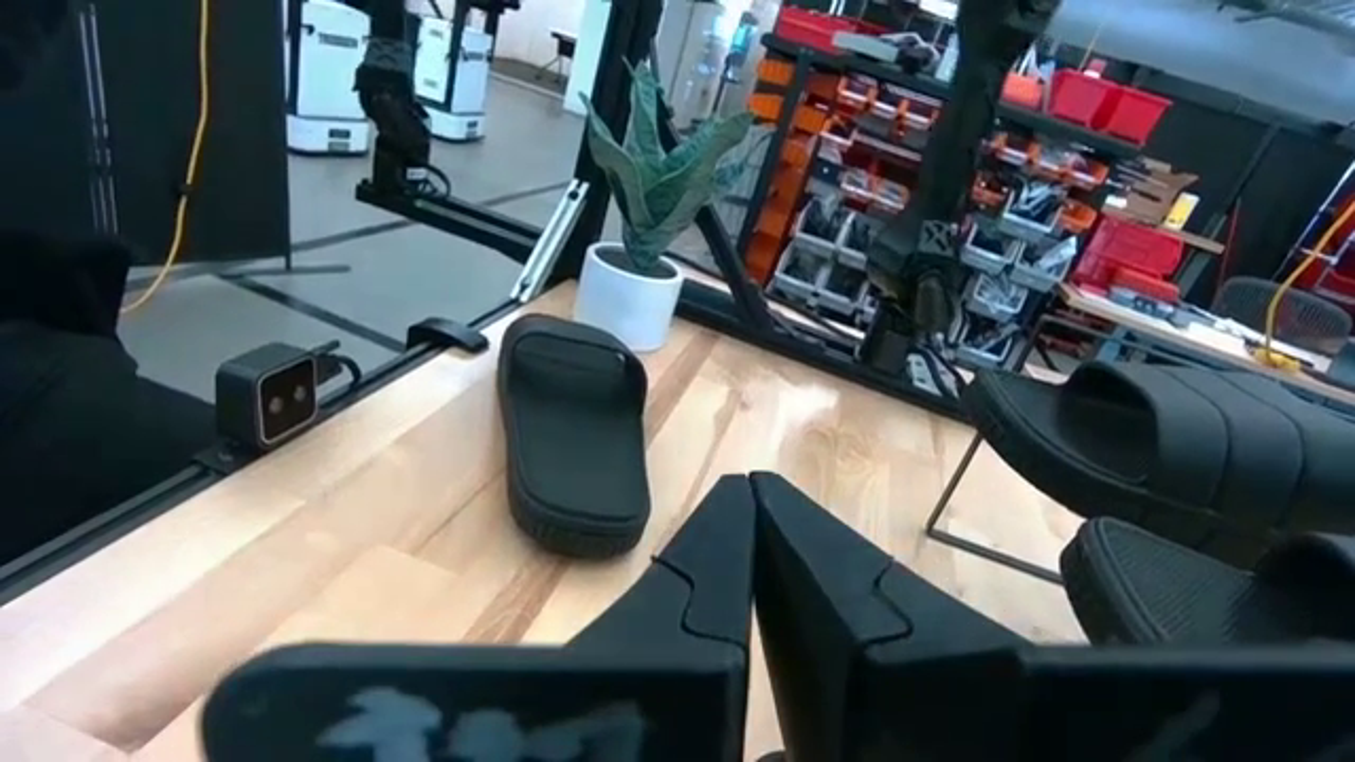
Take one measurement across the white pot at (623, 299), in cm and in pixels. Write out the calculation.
Physical size: about 8.7 cm
Edge pixels: (581, 282), (671, 312)
Size in pixels = sqrt((671 - 581)^2 + (312 - 282)^2) = 95 px
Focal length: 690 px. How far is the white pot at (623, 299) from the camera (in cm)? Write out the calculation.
Depth = focal length * physical size / size in pixels = 690 * 8.7 / 95 = 63.2 cm
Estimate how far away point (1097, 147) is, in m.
1.852
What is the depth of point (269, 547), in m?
0.332
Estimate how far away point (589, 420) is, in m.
0.461
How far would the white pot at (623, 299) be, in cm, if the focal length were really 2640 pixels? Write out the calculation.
Depth = focal length * physical size / size in pixels = 2640 * 8.7 / 95 = 241.8 cm
